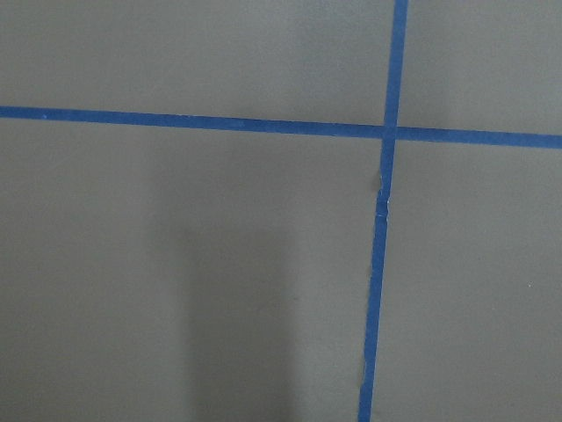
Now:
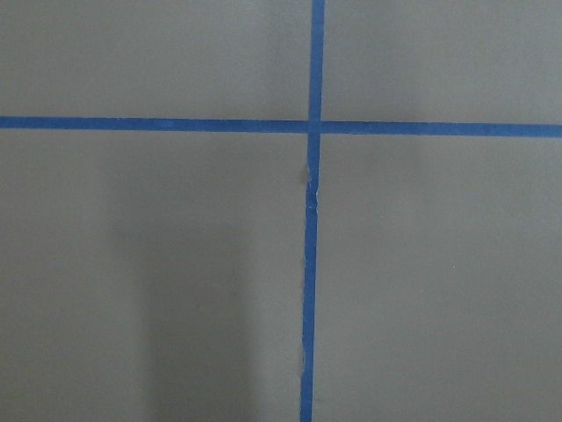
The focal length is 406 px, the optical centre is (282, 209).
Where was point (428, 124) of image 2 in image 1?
[512, 134]
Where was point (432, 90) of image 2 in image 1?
[518, 99]
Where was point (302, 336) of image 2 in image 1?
[364, 347]
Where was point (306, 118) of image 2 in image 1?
[382, 123]
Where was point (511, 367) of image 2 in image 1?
out of view
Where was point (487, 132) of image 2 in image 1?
out of view
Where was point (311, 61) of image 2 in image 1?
[390, 63]
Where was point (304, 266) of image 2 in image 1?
[370, 276]
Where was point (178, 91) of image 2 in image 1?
[250, 91]
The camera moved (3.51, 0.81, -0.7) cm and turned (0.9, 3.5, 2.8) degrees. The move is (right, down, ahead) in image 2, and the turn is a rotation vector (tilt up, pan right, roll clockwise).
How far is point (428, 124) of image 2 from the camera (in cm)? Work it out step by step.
In image 1: (512, 134)
Lens distortion: small
Corrected for the turn = (512, 134) rotated by (-0.9, -3.5, -2.8) degrees = (476, 133)
Disparity in x = 476 - 428 = 48 px
Pixels from centre = 476 - 282 = 194 px
Depth = (focal length × move right - pixels from centre × move ahead) / disparity = (406 × 3.51 - 194 × (-0.7)) / 48 = (1425.06 - (-135.8)) / 48 = 1560.86 / 48 = 32.5 cm
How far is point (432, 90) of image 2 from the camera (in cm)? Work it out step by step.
In image 1: (518, 99)
Lens distortion: small
Corrected for the turn = (518, 99) rotated by (-0.9, -3.5, -2.8) degrees = (480, 99)
Disparity in x = 480 - 432 = 48 px
Pixels from centre = 480 - 282 = 198 px
Depth = (focal length × move right - pixels from centre × move ahead) / disparity = (406 × 3.51 - 198 × (-0.7)) / 48 = (1425.06 - (-138.6)) / 48 = 1563.66 / 48 = 32.6 cm
